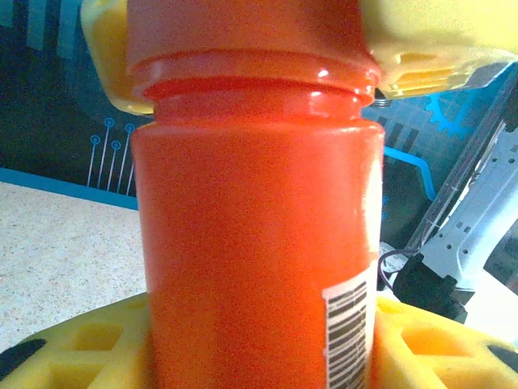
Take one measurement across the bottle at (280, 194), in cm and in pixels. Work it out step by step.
True size: about 4.7 cm
Edges: (137, 194), (381, 194)
Size in the image = 381 - 137 = 244 px
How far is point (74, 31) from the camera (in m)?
0.502
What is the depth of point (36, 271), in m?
0.380
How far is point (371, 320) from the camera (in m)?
0.064
